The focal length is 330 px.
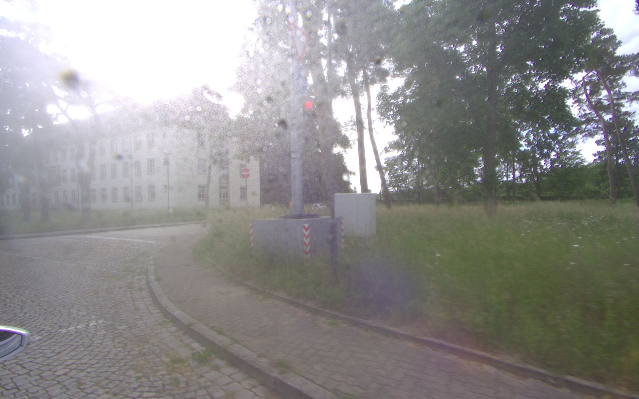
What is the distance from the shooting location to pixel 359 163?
18.1 meters

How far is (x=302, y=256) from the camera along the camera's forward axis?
5877mm

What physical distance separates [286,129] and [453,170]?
12.6m

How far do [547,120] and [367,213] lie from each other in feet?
38.1

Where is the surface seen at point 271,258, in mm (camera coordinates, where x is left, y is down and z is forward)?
(919, 957, 6171)

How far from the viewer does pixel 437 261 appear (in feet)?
16.5

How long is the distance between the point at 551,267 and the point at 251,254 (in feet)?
15.7

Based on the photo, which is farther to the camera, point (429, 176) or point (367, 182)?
point (429, 176)

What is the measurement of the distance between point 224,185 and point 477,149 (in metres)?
40.6

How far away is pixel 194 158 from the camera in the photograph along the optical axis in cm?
4500

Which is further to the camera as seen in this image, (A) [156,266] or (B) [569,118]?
(B) [569,118]

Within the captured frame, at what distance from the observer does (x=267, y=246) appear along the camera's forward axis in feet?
20.6

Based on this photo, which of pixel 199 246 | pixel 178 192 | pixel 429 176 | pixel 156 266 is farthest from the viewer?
pixel 429 176

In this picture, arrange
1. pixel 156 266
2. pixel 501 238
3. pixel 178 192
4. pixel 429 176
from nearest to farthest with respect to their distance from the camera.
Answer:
pixel 501 238, pixel 156 266, pixel 178 192, pixel 429 176

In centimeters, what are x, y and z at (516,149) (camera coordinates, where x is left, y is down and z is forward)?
(-981, -270, 1630)

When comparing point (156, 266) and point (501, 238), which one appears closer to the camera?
point (501, 238)

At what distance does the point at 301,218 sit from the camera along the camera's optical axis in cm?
640

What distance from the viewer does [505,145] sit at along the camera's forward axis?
1713 cm

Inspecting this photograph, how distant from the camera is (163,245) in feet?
42.1

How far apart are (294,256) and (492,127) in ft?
46.4

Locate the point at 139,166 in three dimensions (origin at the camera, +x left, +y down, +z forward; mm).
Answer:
(26135, -5495, 47265)

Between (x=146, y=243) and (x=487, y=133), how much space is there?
16272 millimetres

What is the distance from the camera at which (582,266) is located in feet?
12.5
